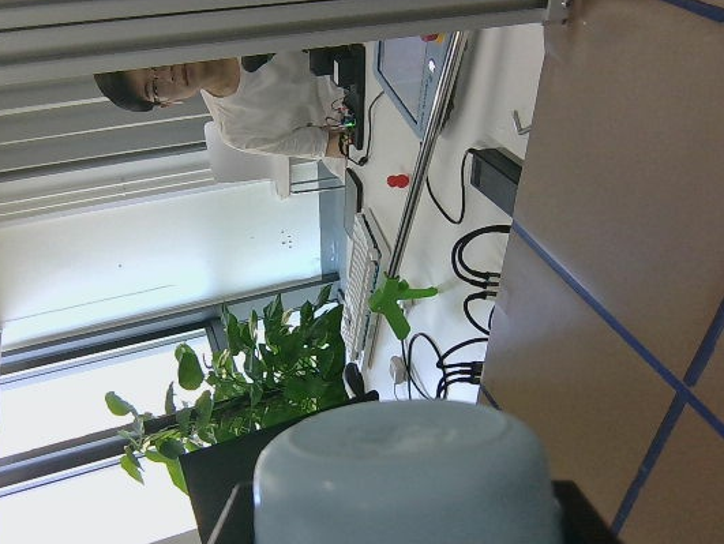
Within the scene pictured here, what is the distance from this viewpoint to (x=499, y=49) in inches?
28.60

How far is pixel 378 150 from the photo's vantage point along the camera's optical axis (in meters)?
1.14

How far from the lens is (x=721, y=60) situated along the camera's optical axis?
38.4 centimetres

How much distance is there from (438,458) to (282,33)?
0.36 m

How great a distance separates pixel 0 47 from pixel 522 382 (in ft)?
1.84

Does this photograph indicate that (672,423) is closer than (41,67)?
No

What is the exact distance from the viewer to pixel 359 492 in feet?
0.36

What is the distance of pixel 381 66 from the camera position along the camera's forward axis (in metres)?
0.99

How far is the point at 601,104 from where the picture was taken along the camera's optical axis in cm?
48.6

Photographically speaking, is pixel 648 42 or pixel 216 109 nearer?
pixel 648 42

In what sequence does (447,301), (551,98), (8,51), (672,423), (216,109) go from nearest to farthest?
1. (8,51)
2. (672,423)
3. (551,98)
4. (447,301)
5. (216,109)

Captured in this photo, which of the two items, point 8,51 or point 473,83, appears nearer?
point 8,51

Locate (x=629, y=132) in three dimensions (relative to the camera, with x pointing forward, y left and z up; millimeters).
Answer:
(467, -196, 102)

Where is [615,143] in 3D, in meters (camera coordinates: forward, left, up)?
(0.481, -0.191, 0.097)

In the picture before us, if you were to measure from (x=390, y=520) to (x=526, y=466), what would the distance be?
29 mm

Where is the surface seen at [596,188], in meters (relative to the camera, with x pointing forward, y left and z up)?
(0.514, -0.189, 0.067)

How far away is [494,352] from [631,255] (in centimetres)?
27.4

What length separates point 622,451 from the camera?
55.3cm

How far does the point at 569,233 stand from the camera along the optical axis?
559 mm

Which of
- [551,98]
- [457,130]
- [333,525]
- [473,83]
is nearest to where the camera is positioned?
[333,525]

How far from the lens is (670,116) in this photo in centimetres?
43.0

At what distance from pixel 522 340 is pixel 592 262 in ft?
0.51

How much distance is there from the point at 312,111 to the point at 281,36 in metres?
1.11
